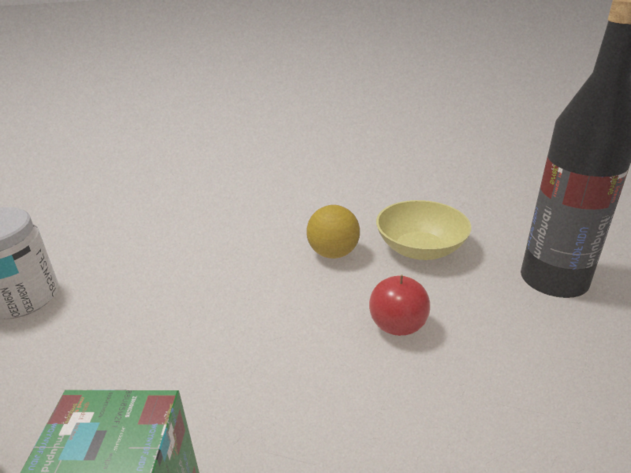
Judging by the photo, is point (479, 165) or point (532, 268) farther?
point (479, 165)

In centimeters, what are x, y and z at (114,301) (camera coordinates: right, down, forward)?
(-23.0, 7.4, 59.9)

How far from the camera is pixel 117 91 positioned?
1.262m

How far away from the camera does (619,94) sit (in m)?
0.476

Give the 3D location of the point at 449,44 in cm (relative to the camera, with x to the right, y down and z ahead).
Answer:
(40.0, -57.5, 156.9)

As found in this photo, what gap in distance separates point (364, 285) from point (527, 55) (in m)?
1.128

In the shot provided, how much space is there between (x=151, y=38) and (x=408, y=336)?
1.566 meters

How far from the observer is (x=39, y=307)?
0.584 metres

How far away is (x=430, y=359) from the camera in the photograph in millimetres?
512

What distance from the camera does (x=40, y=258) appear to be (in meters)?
0.574

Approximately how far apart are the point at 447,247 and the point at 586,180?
16.4 cm

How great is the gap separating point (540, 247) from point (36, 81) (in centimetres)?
130.8

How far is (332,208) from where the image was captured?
63.1 cm

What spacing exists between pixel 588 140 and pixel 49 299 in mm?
588

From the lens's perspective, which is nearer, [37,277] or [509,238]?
[37,277]

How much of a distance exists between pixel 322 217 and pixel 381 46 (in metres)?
1.104

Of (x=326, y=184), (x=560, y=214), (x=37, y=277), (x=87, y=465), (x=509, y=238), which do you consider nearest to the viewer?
(x=87, y=465)

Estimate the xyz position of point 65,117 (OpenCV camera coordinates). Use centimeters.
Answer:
(-53.4, -25.3, 111.8)

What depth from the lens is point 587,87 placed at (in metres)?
0.492

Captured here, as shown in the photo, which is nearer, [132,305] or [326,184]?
[132,305]

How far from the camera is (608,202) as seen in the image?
1.708 ft

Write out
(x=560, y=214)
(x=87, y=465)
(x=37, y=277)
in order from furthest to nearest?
(x=37, y=277) > (x=560, y=214) > (x=87, y=465)

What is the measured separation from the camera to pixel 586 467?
0.413 metres
